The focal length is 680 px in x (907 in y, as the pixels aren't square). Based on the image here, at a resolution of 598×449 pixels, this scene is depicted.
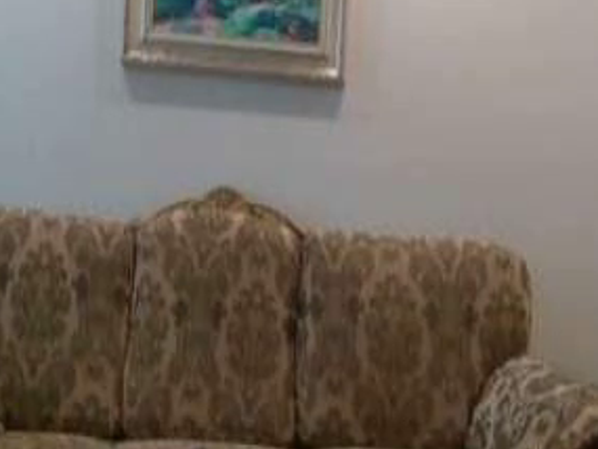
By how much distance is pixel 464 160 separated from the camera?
252.8 centimetres

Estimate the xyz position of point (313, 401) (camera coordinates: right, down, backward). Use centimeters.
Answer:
(4.9, 41.7, -213.4)

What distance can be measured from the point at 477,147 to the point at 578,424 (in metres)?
1.113

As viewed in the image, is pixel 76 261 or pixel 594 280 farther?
pixel 594 280

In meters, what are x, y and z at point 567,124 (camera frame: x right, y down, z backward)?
(1.019, -0.283, -2.540)

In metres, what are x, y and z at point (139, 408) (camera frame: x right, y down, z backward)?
(-0.488, 0.424, -2.119)

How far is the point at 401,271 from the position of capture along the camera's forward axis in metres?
2.208

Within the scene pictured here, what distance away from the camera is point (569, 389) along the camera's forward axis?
172.2cm

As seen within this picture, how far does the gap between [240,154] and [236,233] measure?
0.337m

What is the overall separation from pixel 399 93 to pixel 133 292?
109.4cm

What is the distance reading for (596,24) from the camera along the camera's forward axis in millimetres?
2551

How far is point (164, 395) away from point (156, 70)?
2.978ft

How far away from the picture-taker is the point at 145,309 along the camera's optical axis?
2.196 m

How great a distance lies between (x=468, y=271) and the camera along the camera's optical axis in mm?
2214

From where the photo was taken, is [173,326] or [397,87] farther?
[397,87]

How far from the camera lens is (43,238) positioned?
222.1 cm

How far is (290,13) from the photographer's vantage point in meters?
2.521

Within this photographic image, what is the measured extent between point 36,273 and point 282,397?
2.715 feet

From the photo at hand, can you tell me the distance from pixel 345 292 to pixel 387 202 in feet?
1.432

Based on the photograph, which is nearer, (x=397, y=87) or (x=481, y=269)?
(x=481, y=269)

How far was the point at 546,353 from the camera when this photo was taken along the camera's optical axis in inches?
98.47
